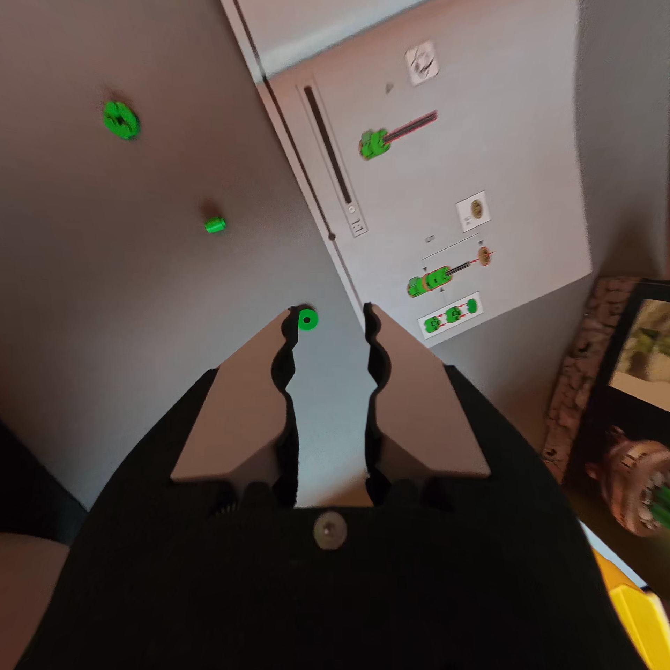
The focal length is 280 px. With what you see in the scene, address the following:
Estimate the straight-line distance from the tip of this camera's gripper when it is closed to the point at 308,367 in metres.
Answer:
0.073

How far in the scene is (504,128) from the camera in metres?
0.175

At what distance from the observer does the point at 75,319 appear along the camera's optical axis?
184mm

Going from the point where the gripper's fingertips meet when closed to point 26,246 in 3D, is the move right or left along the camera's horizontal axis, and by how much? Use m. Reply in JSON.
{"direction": "left", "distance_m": 0.183}

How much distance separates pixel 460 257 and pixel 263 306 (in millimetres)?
143

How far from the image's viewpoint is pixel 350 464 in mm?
245

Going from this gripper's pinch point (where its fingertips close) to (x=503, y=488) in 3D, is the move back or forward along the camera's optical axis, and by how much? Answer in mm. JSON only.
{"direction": "back", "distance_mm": 93}

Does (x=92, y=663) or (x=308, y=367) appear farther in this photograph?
(x=308, y=367)

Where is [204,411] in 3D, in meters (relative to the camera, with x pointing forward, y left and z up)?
(0.078, 0.036, -0.021)

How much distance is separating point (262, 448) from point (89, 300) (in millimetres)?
187

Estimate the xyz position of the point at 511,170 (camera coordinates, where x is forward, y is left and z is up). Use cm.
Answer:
(18.4, -11.6, 10.8)

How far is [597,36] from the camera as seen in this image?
16.7cm

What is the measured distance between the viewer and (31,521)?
204 mm

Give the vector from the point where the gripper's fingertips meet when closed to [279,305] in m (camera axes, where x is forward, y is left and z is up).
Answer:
(0.043, 0.037, 0.007)

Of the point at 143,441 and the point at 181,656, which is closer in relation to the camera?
the point at 181,656

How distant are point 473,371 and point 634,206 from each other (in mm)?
162

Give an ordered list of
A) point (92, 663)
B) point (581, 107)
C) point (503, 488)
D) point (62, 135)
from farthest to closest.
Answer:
point (581, 107)
point (62, 135)
point (503, 488)
point (92, 663)

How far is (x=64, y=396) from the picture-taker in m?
0.198

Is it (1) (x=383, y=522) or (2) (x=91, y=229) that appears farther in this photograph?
(2) (x=91, y=229)

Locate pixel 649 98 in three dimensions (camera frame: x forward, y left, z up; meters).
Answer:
(0.181, -0.202, 0.152)

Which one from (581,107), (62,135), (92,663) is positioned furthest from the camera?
(581,107)

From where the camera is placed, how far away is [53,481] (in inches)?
8.40

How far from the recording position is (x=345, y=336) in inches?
8.22

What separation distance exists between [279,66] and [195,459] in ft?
0.641

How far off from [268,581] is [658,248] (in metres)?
0.326

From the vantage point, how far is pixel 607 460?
0.205m

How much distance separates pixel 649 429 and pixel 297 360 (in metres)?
0.236
